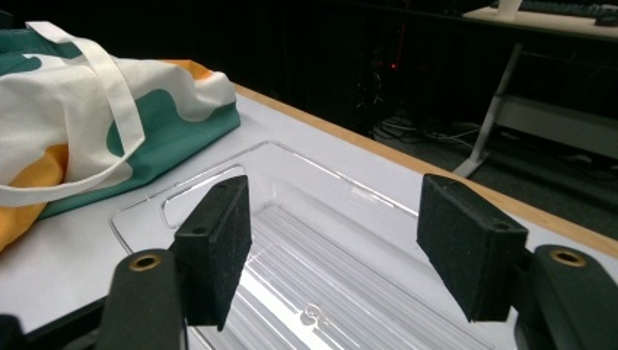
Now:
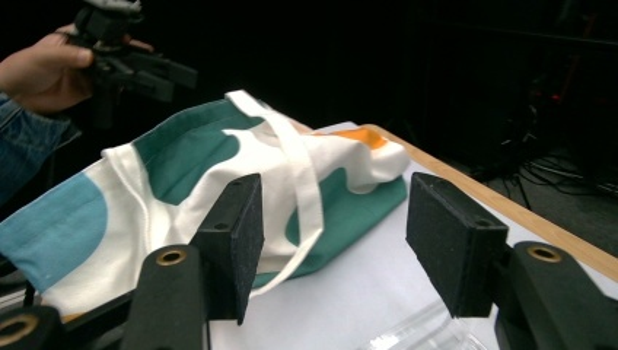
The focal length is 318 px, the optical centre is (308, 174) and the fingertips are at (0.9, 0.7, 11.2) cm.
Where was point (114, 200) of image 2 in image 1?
out of view
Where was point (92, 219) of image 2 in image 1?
out of view
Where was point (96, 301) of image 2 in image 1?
out of view
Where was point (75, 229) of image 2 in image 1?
out of view
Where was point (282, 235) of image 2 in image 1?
[104, 147]
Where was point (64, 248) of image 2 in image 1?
out of view
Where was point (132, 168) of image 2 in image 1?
out of view
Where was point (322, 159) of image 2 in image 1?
[137, 77]
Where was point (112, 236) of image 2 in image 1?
out of view
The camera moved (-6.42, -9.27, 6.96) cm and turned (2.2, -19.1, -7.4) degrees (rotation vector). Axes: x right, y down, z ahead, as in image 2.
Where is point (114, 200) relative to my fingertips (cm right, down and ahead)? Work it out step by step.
In image 1: out of view, so can't triangulate
Estimated depth: about 25.9 cm
Right of the camera = (x - centre x) * depth / focal length = (114 - 308) * 25.9 / 318 = -15.8 cm
Down from the camera = (y - centre y) * depth / focal length = (200 - 174) * 25.9 / 318 = 2.1 cm
Offset = (right, down, depth) - fingertips = (-15.8, 2.1, 25.9) - (0.9, 0.7, 11.2) = (-16.7, 1.4, 14.7) cm
If I closed now, would that point be between the fingertips? no
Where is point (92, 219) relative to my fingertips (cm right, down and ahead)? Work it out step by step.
In image 1: out of view, so can't triangulate
Estimated depth: about 25.0 cm
Right of the camera: about -17.2 cm
Down from the camera: about 3.6 cm
Offset = (right, down, depth) - fingertips = (-17.2, 3.6, 25.0) - (0.9, 0.7, 11.2) = (-18.1, 2.9, 13.8) cm
If I closed now, would that point be between the fingertips? no
